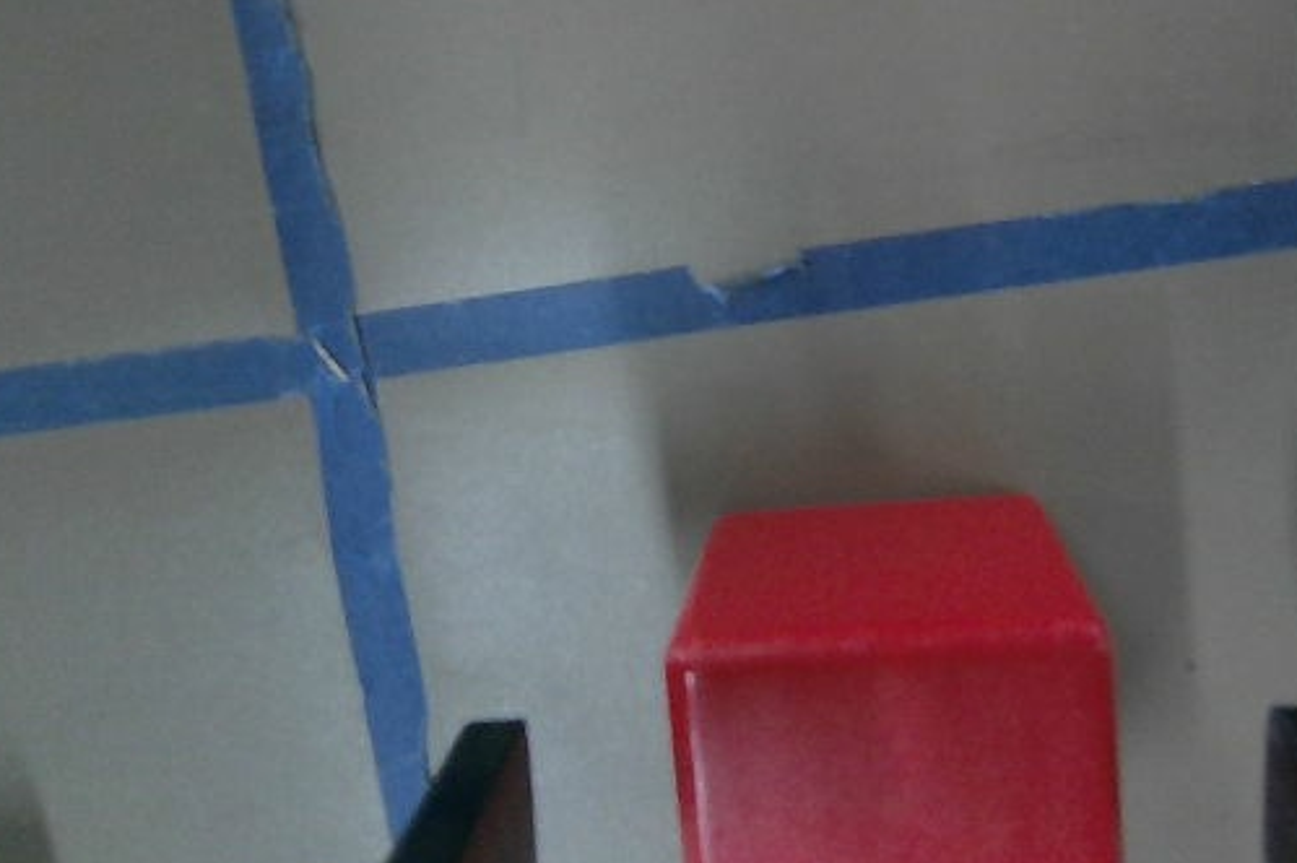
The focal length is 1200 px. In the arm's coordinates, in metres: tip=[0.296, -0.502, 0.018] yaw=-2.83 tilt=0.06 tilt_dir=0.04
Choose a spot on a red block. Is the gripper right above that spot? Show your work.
Red block: pixel (890, 669)
Where the gripper would land: (892, 747)
Error right in the image ≈ -0.001 m
Error up in the image ≈ 0.021 m
Image right, in the arm's axes = (cos(yaw), sin(yaw)) = (cos(-2.83), sin(-2.83)) = (-0.952, -0.307)
Image up, in the arm's axes = (-sin(yaw), cos(yaw)) = (0.307, -0.952)
Move = error right × image right + error up × image up = -0.001 × (-0.952, -0.307) + 0.021 × (0.307, -0.952) = (0.007, -0.020) m
Target = tip + move = (0.296, -0.502) + (0.007, -0.020) = (0.303, -0.522) m
Length of the move = √(0.007² + (-0.020)²) = 0.021 m
Lined up (within 0.02 m)? 0.021 ≥ 0.02, so no
